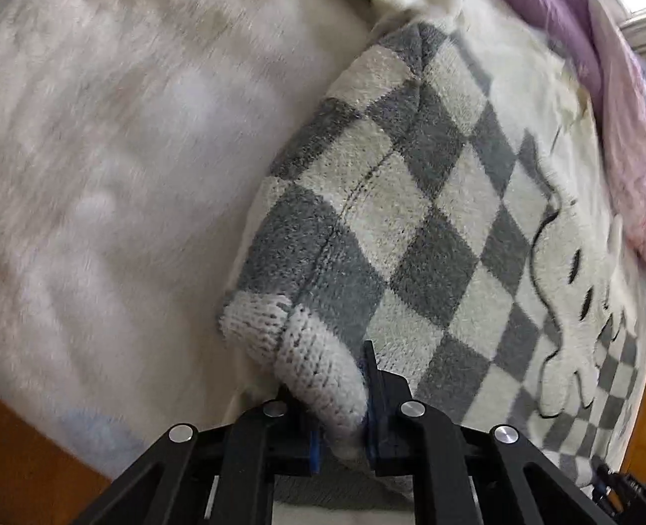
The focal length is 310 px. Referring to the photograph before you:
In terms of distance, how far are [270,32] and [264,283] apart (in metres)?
0.193

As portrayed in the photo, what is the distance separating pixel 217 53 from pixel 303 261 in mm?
168

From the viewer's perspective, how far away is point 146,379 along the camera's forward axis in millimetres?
140

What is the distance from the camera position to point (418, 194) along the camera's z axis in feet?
0.396

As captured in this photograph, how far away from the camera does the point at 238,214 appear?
16.4cm

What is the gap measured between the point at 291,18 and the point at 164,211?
168 mm

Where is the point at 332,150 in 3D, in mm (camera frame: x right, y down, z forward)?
(3, -39, 101)

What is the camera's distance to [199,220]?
0.514 ft

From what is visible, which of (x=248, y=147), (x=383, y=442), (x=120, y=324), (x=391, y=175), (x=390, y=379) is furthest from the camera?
(x=248, y=147)

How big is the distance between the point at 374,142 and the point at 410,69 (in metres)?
0.051

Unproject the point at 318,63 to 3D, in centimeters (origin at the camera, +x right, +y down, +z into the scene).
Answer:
(-0.5, -14.1, 18.3)

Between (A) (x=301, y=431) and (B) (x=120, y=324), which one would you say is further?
(B) (x=120, y=324)

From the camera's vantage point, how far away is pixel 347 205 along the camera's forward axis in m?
0.099

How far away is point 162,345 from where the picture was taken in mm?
146

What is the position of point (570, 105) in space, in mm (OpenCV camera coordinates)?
(392, -262, 320)

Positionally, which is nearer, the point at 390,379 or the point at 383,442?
the point at 383,442

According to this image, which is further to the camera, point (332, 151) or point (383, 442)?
point (332, 151)

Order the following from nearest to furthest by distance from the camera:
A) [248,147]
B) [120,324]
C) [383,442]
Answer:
[383,442]
[120,324]
[248,147]

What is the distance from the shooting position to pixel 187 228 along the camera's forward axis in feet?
0.506

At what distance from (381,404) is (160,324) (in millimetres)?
126

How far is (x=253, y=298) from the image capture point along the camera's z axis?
0.079 metres

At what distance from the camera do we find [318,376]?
7.3 centimetres

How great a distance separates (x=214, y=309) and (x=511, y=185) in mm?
192
